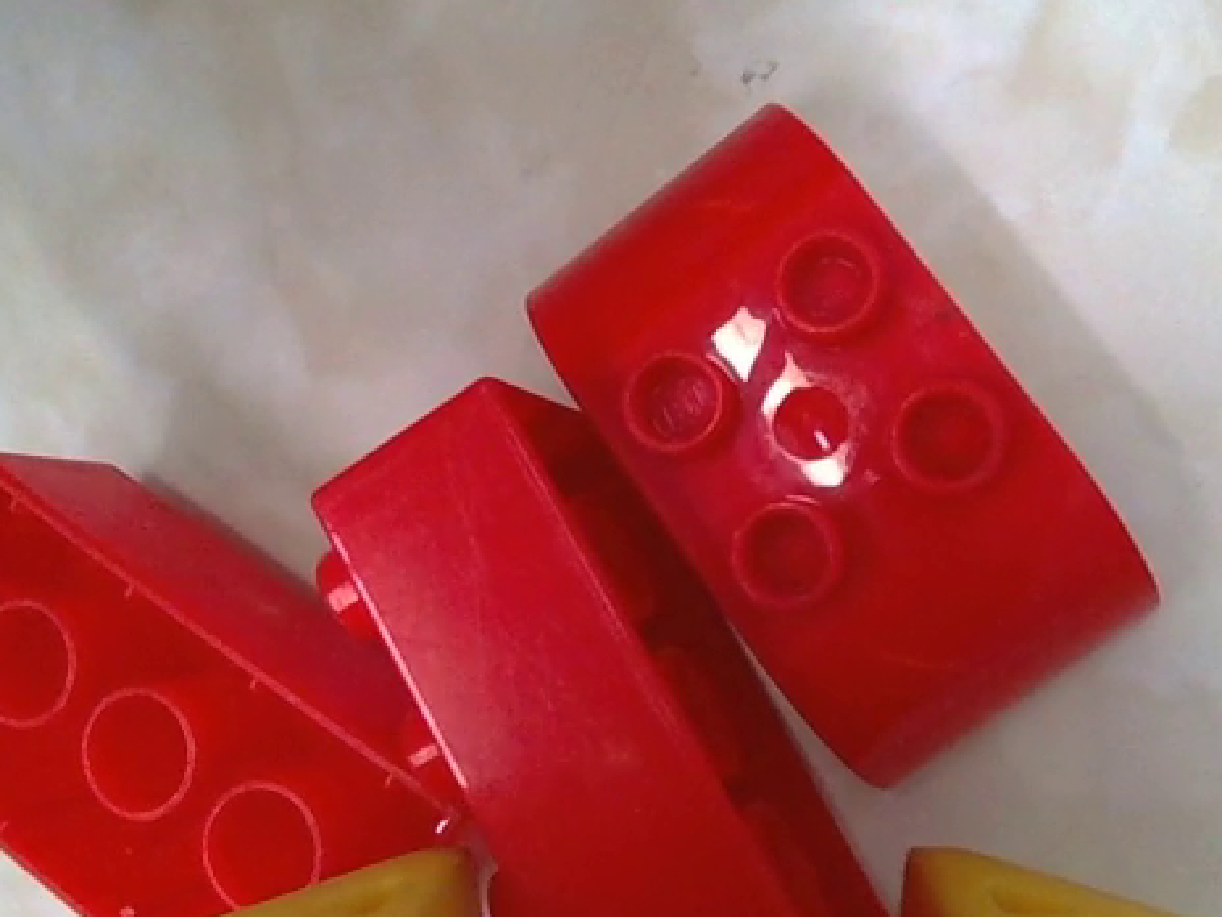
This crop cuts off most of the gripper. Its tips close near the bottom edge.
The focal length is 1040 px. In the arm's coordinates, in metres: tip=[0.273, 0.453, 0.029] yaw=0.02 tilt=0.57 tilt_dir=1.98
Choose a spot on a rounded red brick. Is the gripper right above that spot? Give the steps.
Rounded red brick: at (844, 459)
Spot straight below the gripper: (692, 900)
Offset right in the image ≈ 0.014 m
Offset up in the image ≈ 0.039 m
Image right, in the arm's axes = (cos(yaw), sin(yaw)) = (cos(0.02), sin(0.02)) = (1.000, 0.020)
Image up, in the arm's axes = (-sin(yaw), cos(yaw)) = (-0.020, 1.000)
Move = offset right × image right + offset up × image up = 0.014 × (1.000, 0.020) + 0.039 × (-0.020, 1.000) = (0.013, 0.039) m
Target = tip + move = (0.273, 0.453) + (0.013, 0.039) = (0.286, 0.492) m
Length of the move = √(0.013² + 0.039²) = 0.041 m
Lined up (within 0.02 m)? 0.041 ≥ 0.02, so no
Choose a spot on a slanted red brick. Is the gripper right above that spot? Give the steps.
Slanted red brick: at (106, 710)
Spot straight below the gripper: (692, 900)
Offset right in the image ≈ -0.057 m
Offset up in the image ≈ 0.016 m
Image right, in the arm's axes = (cos(yaw), sin(yaw)) = (cos(0.02), sin(0.02)) = (1.000, 0.020)
Image up, in the arm's axes = (-sin(yaw), cos(yaw)) = (-0.020, 1.000)
Move = offset right × image right + offset up × image up = -0.057 × (1.000, 0.020) + 0.016 × (-0.020, 1.000) = (-0.057, 0.015) m
Target = tip + move = (0.273, 0.453) + (-0.057, 0.015) = (0.216, 0.468) m
Length of the move = √((-0.057)² + 0.015²) = 0.059 m
Lined up (within 0.02 m)? 0.059 ≥ 0.02, so no
